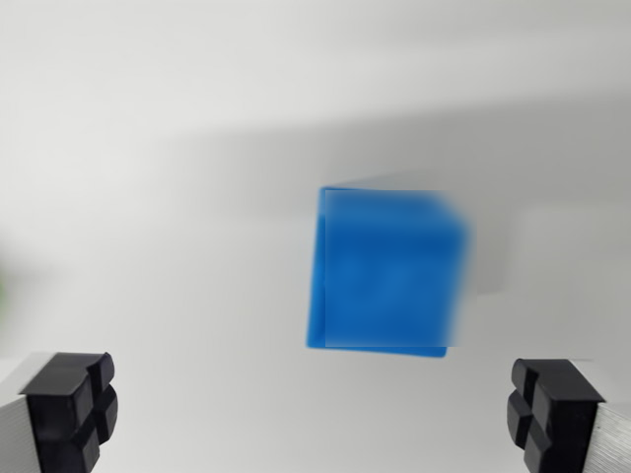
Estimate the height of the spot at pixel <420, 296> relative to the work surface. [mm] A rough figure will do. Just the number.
53
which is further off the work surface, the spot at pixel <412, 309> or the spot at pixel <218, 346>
spot at pixel <412, 309>
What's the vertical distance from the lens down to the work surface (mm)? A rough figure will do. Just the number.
221
